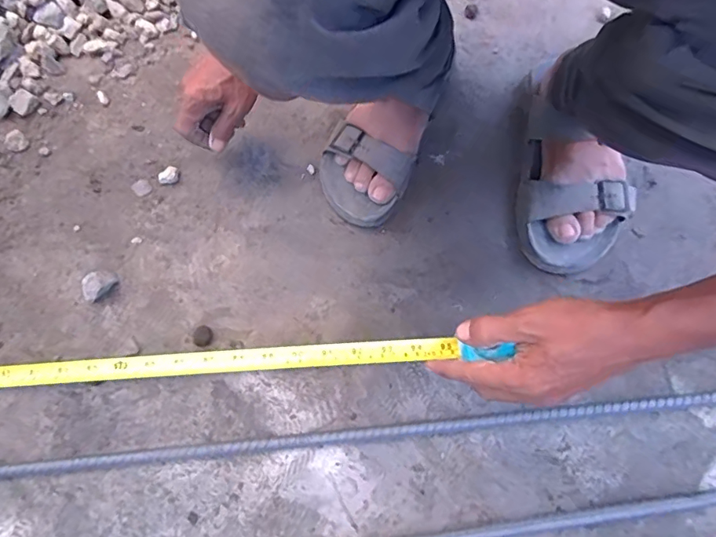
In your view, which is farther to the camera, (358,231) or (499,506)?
(358,231)

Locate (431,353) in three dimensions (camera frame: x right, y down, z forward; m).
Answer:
(0.062, 0.073, 0.408)

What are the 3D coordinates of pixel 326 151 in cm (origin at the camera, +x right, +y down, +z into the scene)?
(-4.0, -14.4, 58.5)

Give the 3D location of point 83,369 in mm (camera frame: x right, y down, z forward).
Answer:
(-235, 86, 393)

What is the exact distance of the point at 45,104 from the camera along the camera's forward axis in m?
0.620

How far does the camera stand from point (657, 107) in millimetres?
322

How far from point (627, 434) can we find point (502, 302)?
0.175 m

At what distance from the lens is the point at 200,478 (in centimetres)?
46.5

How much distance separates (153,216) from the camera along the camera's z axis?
0.566m

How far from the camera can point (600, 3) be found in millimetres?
694

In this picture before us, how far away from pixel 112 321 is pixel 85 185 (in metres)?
0.187

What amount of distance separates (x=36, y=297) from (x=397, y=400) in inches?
16.73

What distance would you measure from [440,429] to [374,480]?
0.083m

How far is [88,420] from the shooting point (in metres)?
0.480

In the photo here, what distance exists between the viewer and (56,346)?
0.504 metres

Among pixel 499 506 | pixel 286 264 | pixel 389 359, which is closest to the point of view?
pixel 389 359

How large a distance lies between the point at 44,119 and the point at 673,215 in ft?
2.636

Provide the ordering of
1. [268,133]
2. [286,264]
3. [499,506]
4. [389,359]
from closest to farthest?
[389,359] < [499,506] < [286,264] < [268,133]

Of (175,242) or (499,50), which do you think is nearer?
(175,242)

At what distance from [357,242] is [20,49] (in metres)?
0.557

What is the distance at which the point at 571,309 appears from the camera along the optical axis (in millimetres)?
329

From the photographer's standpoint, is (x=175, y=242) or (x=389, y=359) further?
(x=175, y=242)

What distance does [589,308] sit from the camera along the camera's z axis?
32.6 centimetres
